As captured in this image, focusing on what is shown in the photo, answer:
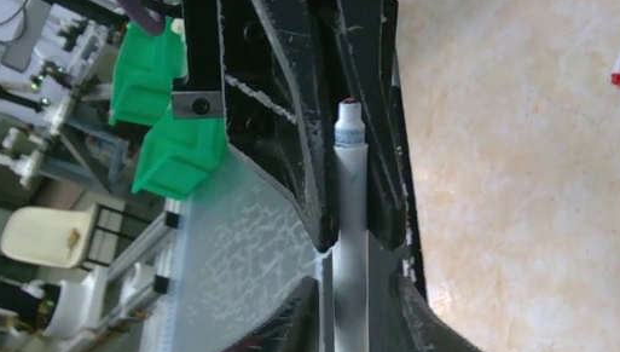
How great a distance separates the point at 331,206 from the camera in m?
0.124

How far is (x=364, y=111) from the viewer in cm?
13.1

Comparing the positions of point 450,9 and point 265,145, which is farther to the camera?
point 450,9

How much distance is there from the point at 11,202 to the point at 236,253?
5426 millimetres

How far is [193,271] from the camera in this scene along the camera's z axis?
2.583ft

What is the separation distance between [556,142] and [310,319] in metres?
0.296

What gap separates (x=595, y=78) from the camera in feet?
1.125

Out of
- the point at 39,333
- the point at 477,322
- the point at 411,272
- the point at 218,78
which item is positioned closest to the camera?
the point at 218,78

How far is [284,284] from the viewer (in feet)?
1.850

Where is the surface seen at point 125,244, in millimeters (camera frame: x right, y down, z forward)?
(-1311, 501, 3886)

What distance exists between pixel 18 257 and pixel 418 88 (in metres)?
3.655

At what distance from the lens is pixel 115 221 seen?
383.2 centimetres

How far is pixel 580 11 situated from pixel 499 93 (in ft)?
0.271

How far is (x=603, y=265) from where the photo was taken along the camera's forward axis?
28.9 centimetres

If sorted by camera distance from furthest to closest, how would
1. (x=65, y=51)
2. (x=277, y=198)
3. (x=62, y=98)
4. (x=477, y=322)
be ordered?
(x=65, y=51) → (x=62, y=98) → (x=277, y=198) → (x=477, y=322)

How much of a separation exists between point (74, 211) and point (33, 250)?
419 mm

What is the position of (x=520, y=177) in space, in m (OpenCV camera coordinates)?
(0.152, 0.001, 0.365)

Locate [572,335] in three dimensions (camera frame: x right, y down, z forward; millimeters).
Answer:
(156, 95, 289)

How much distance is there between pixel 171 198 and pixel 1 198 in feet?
16.873

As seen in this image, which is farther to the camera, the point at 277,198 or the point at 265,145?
the point at 277,198

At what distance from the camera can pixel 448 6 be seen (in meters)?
0.517

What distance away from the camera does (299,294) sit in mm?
124

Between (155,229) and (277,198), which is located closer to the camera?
(277,198)
